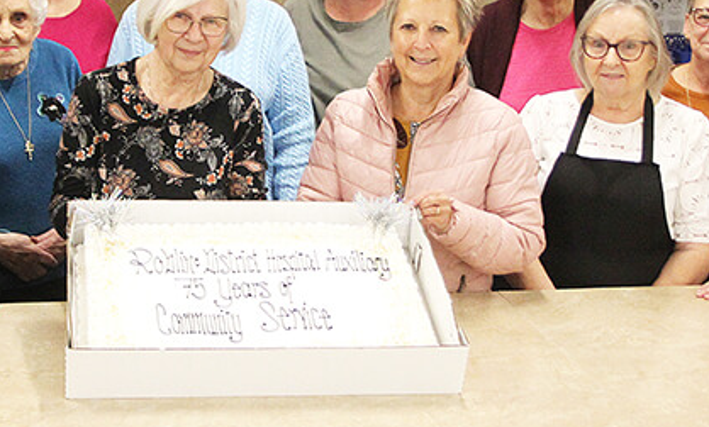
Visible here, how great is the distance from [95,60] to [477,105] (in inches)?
50.5

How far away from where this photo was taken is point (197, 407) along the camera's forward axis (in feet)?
5.12

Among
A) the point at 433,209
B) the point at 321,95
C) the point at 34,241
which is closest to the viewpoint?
the point at 433,209

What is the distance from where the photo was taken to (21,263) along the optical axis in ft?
7.35

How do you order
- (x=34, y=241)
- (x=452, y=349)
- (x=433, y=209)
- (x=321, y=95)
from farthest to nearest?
(x=321, y=95) → (x=34, y=241) → (x=433, y=209) → (x=452, y=349)

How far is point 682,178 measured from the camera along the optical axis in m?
2.25

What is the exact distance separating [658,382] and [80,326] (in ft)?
2.80

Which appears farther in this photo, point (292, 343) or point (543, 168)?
point (543, 168)

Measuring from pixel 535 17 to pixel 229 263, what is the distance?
1.50 meters

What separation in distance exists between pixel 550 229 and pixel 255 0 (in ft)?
2.66

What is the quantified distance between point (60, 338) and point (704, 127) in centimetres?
130

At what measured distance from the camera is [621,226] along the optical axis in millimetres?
2253

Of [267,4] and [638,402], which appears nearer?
[638,402]

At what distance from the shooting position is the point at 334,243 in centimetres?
179

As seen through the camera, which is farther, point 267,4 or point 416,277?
point 267,4

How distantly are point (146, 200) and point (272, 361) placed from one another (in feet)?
1.33

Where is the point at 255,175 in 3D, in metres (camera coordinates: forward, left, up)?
(2.02, 0.18, 0.07)

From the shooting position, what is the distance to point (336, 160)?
207 cm

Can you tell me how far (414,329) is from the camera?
1.64 meters

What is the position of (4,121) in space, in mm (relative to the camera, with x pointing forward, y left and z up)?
(2286, 715, 188)

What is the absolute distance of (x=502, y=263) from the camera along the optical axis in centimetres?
199

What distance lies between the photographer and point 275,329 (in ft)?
5.30

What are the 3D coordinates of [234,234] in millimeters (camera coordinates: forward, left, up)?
(1766, 186, -33)
